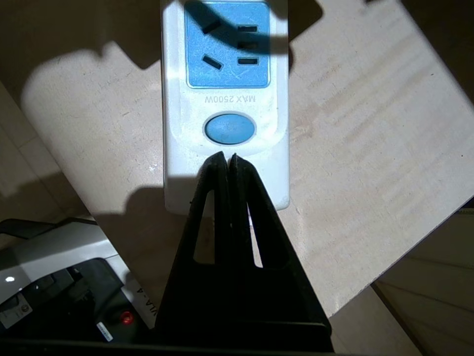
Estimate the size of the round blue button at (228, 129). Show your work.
Real size ≈ 2.1 cm
Edge pixels: (204, 129), (255, 129)
Apparent size = 255 - 204 = 51 px
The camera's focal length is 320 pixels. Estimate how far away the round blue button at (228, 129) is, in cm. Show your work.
Depth = focal length × real size / apparent size = 320 × 2.1 / 51 = 13.2 cm
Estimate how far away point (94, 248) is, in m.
0.613
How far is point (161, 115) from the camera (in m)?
0.166
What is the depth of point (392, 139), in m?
0.183
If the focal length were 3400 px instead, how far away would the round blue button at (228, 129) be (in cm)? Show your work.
Depth = focal length × real size / apparent size = 3400 × 2.1 / 51 = 140.0 cm
